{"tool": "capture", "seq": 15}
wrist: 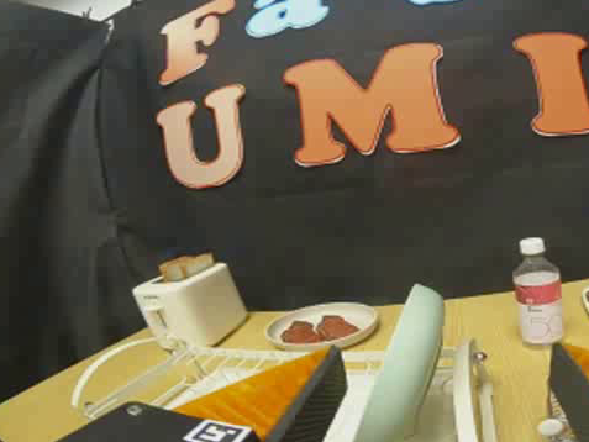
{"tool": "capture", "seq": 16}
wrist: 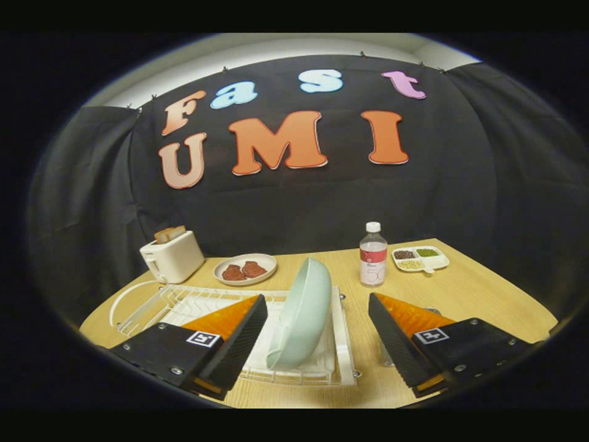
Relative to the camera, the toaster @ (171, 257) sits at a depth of 50.8 centimeters.
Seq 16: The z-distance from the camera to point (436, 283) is 34.0 centimeters.
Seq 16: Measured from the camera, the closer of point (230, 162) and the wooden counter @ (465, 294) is the wooden counter @ (465, 294).
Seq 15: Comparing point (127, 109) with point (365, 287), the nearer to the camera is point (365, 287).
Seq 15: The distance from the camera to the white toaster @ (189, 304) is 67.3 centimeters.
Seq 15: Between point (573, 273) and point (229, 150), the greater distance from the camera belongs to point (229, 150).
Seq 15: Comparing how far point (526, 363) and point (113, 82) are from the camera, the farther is point (113, 82).
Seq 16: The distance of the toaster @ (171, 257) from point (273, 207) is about 37.8 centimeters.
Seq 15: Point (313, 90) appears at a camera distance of 77.1 centimeters.
